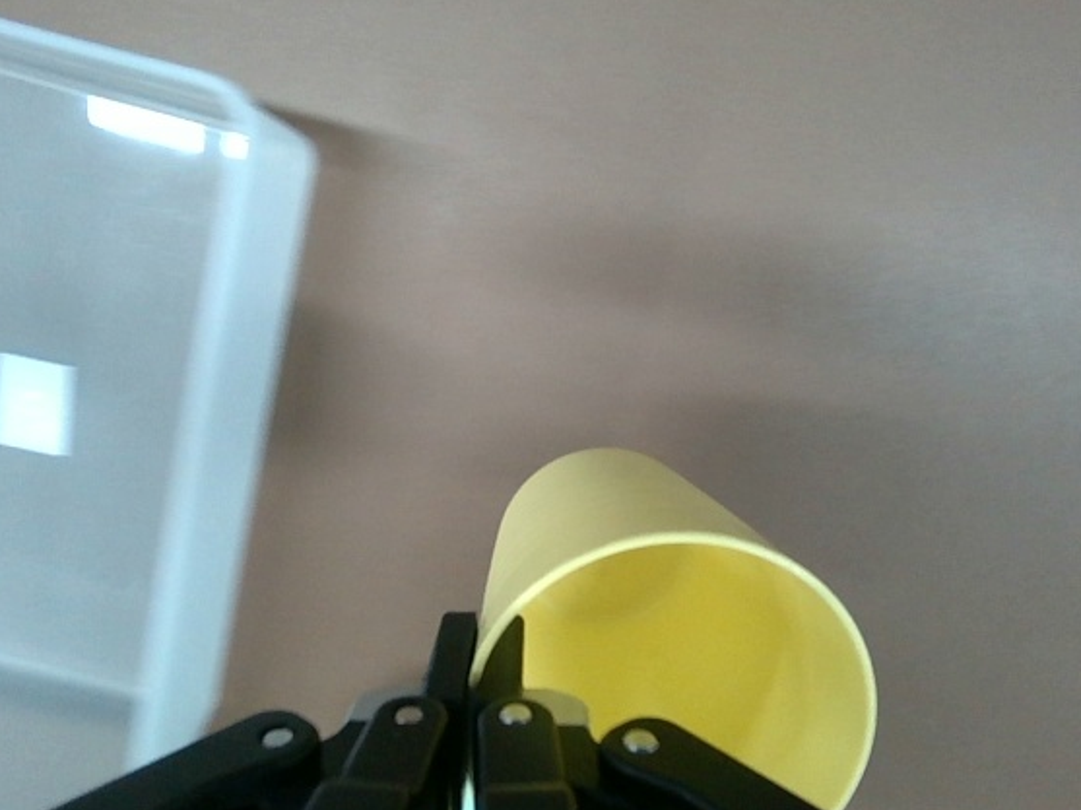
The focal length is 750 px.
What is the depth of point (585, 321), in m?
0.338
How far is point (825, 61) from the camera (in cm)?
31.0
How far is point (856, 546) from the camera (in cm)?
36.0
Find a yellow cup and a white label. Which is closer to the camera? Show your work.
Yellow cup: pixel (662, 610), depth ≈ 23.2 cm
White label: pixel (28, 391), depth ≈ 35.1 cm
Comparison: 23.2 < 35.1
Answer: yellow cup
